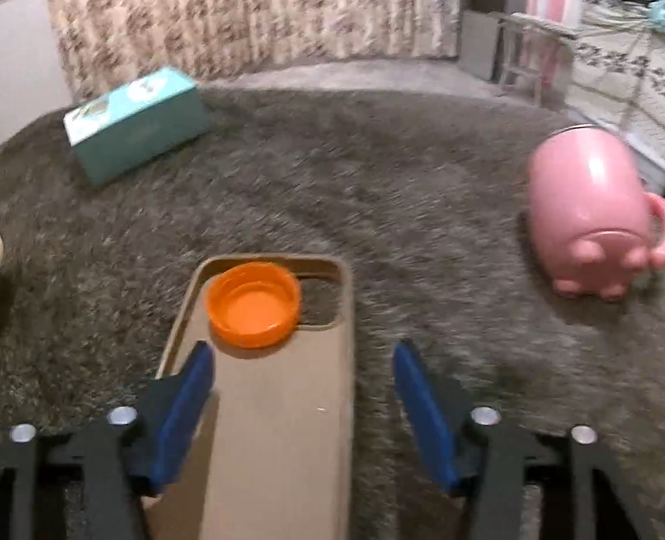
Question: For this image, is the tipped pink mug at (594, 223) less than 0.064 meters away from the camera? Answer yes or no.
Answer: No

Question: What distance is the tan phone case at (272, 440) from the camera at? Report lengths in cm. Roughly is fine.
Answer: Somewhere near 12 centimeters.

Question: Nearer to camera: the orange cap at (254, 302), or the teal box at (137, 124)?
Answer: Looks like the orange cap.

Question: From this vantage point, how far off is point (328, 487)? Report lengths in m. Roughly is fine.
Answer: Point (328, 487) sits about 0.11 meters away.

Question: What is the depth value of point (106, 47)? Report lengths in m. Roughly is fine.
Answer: About 1.51 meters from the camera.

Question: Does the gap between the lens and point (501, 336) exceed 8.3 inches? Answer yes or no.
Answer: No

